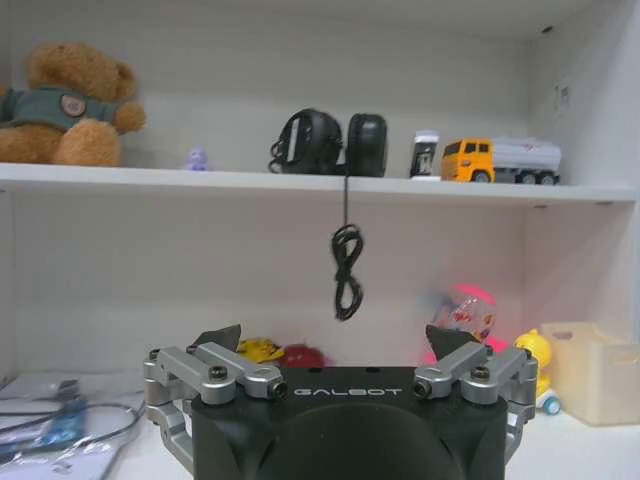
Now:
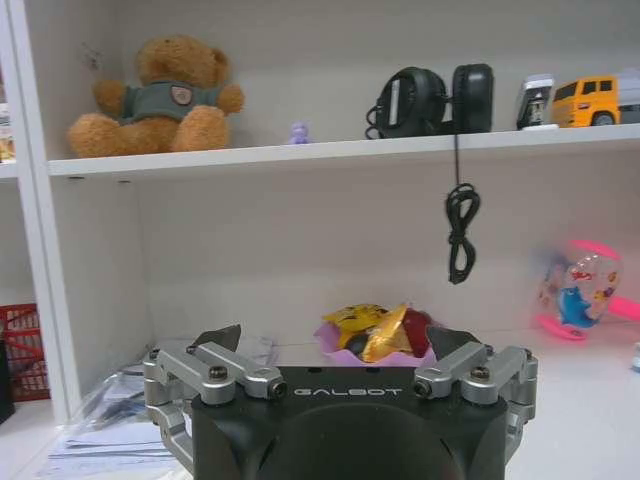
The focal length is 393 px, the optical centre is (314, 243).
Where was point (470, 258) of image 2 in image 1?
[357, 296]
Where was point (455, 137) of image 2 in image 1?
[346, 179]
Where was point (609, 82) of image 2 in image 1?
[486, 145]
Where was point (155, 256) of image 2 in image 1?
[28, 276]
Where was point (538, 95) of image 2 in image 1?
[427, 149]
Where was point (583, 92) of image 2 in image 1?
[465, 151]
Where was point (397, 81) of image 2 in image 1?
[297, 120]
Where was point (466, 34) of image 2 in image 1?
[372, 86]
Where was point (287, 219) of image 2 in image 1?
[185, 246]
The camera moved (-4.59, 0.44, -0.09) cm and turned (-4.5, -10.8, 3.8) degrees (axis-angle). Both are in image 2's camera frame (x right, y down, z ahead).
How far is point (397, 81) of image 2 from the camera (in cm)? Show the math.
In image 1: (297, 120)
Lens distortion: small
Corrected for the turn = (297, 120) rotated by (4.5, 10.8, -3.8) degrees = (363, 83)
Disparity in x = 363 − 397 = -34 px
Pixels from centre = 363 − 314 = 49 px
Depth = (focal length × move right − pixels from centre × move ahead) ÷ disparity = (393 × (-4.59) − 49 × (-0.09)) ÷ (-34) = (-1803.87 − (-4.41)) ÷ (-34) = -1799.46 ÷ (-34) = 52.9 cm
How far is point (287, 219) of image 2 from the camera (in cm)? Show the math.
In image 1: (185, 246)
Lens distortion: small
Corrected for the turn = (185, 246) rotated by (4.5, 10.8, -3.8) degrees = (262, 221)
Disparity in x = 262 − 287 = -25 px
Pixels from centre = 262 − 314 = -52 px
Depth = (focal length × move right − pixels from centre × move ahead) ÷ disparity = (393 × (-4.59) − (-52) × (-0.09)) ÷ (-25) = (-1803.87 − 4.68) ÷ (-25) = -1808.55 ÷ (-25) = 72.3 cm
